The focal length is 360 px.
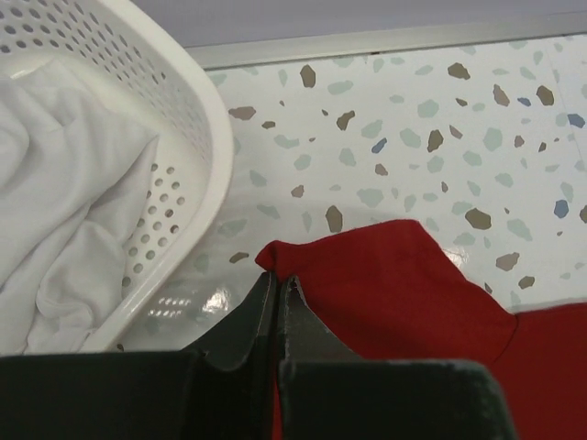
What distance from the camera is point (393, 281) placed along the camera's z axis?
247 mm

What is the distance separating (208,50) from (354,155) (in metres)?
0.146

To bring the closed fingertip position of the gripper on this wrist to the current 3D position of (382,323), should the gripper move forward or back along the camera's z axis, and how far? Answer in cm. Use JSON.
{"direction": "forward", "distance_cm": 9.3}

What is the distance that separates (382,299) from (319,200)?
3.31 inches

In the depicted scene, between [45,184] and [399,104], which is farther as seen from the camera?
[399,104]

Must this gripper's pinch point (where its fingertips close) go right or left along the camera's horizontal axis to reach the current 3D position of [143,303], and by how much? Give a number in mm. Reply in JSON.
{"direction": "left", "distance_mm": 62}

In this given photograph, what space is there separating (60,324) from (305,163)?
18.9 cm

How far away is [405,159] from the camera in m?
0.280

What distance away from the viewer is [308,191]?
0.269 meters

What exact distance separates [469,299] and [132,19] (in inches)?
10.90

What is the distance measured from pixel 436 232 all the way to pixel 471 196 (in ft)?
0.140

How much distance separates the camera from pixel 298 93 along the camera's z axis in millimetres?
285

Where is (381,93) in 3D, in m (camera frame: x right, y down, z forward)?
(0.066, -0.105, 0.290)

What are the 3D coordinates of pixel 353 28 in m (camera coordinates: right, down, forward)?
(0.046, -0.165, 0.301)

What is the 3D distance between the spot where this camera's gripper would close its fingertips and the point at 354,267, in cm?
9.5

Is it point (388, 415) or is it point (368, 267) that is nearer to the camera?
point (388, 415)

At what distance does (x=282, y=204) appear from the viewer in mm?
265

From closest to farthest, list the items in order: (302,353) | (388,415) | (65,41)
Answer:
(388,415) < (302,353) < (65,41)

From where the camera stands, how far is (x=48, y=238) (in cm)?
19.5

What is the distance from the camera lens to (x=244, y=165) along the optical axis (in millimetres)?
269

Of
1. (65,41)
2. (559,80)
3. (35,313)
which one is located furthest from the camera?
(559,80)

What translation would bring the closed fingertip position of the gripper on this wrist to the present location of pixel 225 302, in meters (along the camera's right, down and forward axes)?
(-0.043, 0.031, 0.100)

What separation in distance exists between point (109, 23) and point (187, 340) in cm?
20.0

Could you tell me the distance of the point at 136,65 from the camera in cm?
22.1

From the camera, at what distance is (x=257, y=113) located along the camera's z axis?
27.8 cm

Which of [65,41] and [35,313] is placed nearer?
[35,313]

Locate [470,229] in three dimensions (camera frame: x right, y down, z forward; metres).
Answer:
(0.131, 0.005, 0.272)
